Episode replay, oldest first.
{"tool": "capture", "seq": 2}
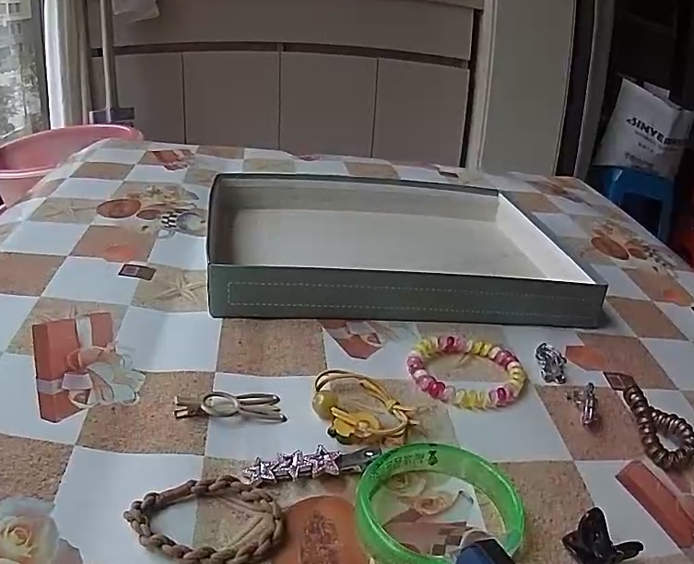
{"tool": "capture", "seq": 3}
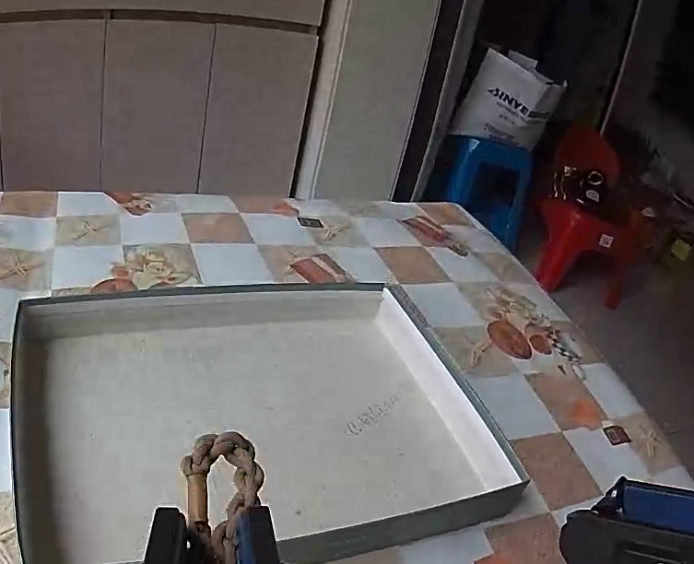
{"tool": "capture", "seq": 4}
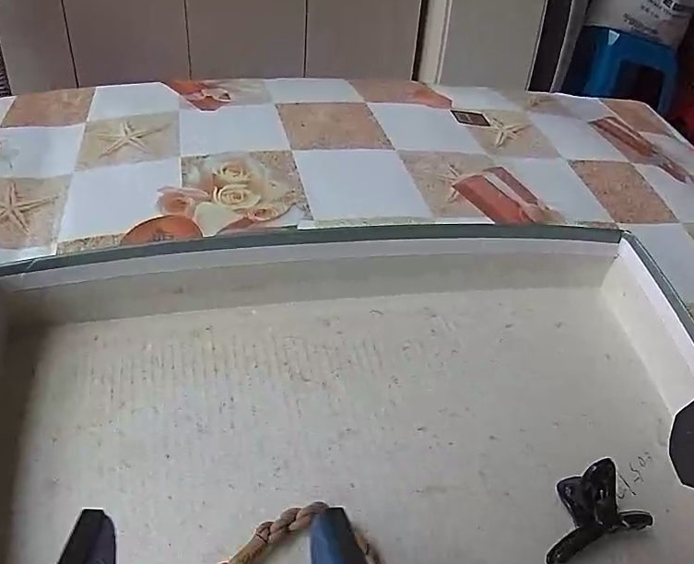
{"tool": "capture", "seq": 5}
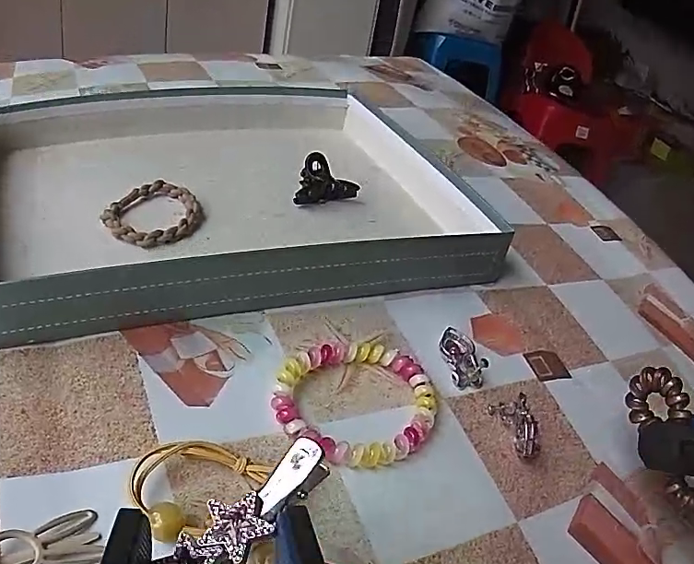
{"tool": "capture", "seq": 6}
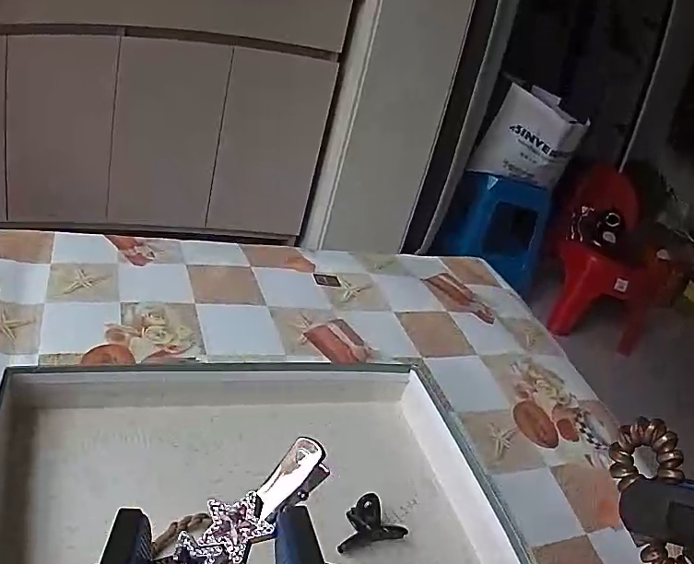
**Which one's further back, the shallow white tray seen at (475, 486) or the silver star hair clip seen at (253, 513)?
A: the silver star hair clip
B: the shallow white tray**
B

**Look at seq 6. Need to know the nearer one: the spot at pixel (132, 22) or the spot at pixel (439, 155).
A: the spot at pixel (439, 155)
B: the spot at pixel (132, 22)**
B

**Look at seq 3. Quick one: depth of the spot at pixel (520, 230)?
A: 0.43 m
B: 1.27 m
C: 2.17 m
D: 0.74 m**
C

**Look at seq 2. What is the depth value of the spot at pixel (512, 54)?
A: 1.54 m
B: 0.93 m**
A

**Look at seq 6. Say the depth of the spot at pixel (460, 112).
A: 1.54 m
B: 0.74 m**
A

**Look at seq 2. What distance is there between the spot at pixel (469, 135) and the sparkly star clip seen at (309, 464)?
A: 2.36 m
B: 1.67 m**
B

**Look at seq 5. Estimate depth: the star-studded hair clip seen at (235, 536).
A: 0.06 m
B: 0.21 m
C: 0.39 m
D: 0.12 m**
D

